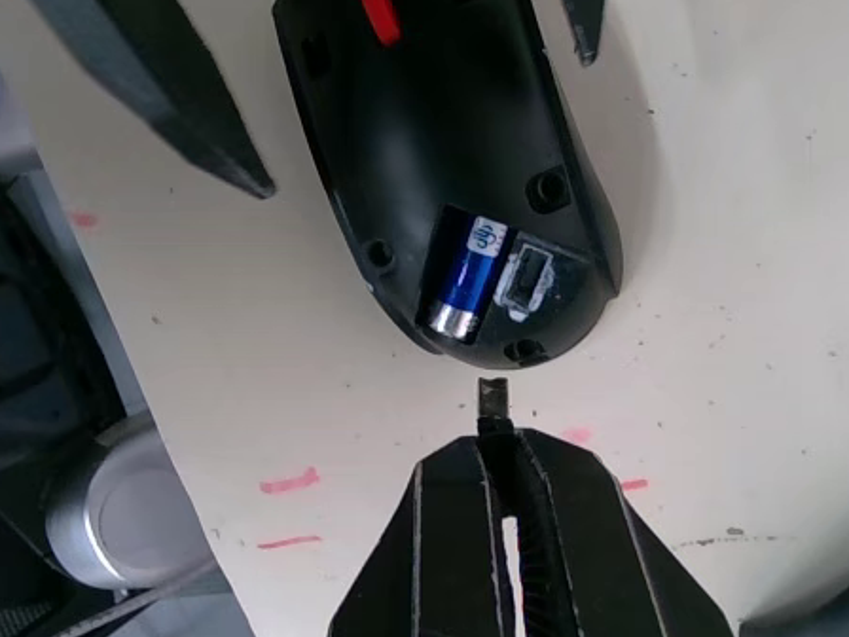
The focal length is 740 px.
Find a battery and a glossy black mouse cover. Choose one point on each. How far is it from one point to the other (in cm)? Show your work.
Battery: pixel (467, 291), depth ≈ 16.6 cm
Glossy black mouse cover: pixel (467, 196), depth ≈ 15.8 cm
Offset across the image ≈ 1.9 cm
Depth offset = 16.6 − 15.8 = 0.8 cm
Straight-line distance = √(offset across the image² + depth offset²) = √(1.9² + 0.8²) = 2.1 cm
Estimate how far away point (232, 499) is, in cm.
24.3
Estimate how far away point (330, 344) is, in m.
0.21
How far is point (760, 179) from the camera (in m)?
0.17
